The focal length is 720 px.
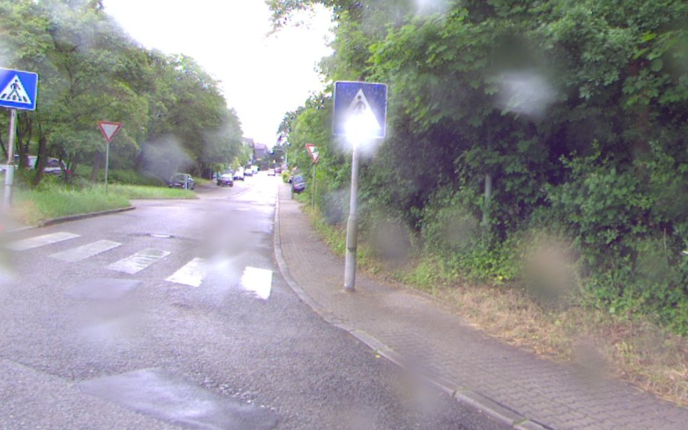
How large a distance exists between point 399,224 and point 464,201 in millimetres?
2750

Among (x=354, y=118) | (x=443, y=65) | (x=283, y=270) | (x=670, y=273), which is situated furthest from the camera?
(x=283, y=270)

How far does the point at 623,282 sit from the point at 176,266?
7.77 m

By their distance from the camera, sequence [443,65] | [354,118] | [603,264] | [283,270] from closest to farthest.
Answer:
[603,264]
[443,65]
[354,118]
[283,270]

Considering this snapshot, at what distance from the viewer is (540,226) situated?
9947mm

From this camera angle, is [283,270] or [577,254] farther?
[283,270]

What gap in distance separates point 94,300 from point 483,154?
18.2 ft

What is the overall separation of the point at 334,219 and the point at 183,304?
1309 cm

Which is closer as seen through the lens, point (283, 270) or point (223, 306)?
point (223, 306)

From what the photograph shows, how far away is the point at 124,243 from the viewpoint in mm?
15722

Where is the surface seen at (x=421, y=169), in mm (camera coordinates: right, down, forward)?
(1401, -777, 12760)

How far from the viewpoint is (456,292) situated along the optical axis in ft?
34.1

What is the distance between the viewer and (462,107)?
10853 millimetres

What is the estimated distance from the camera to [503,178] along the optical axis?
37.0ft

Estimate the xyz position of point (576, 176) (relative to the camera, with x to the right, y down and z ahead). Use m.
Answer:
(3.63, -0.58, 10.88)

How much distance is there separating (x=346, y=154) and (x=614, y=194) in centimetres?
863

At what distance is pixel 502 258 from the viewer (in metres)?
10.7

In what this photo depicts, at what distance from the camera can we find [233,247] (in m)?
17.8

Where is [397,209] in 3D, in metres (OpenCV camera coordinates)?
(1.08, -0.11, 14.30)

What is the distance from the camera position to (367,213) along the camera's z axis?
16.6 metres

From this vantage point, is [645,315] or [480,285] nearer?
[645,315]

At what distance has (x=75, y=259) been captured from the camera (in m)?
12.7

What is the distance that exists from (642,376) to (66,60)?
1858 cm
